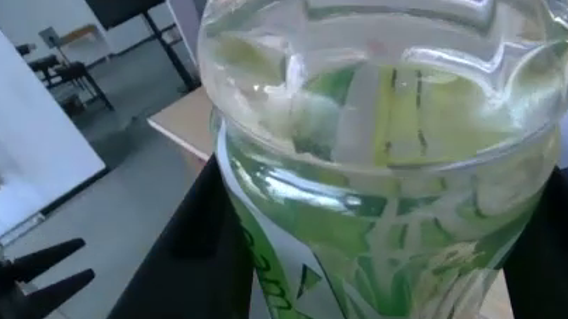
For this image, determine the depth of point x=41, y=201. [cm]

333.1 cm, roughly.

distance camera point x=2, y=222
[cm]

About 328.4 cm from the camera.

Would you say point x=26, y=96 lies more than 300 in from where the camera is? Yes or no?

No

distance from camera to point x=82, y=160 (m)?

Maybe 3.386 m.

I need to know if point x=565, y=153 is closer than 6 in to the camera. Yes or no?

No

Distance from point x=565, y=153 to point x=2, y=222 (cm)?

Somewhere around 363.3 cm.

